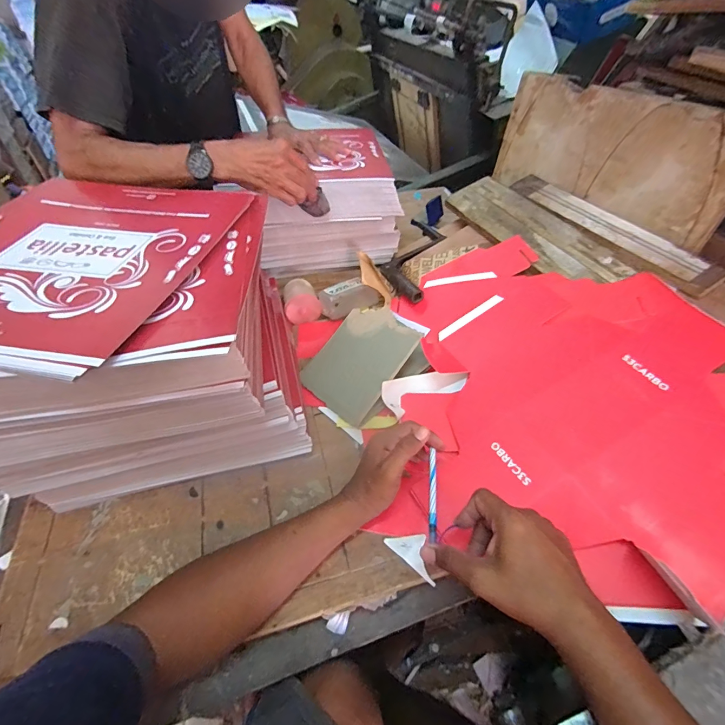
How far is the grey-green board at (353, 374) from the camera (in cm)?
59.4
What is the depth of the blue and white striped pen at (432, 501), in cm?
41.9
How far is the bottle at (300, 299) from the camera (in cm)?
70.8
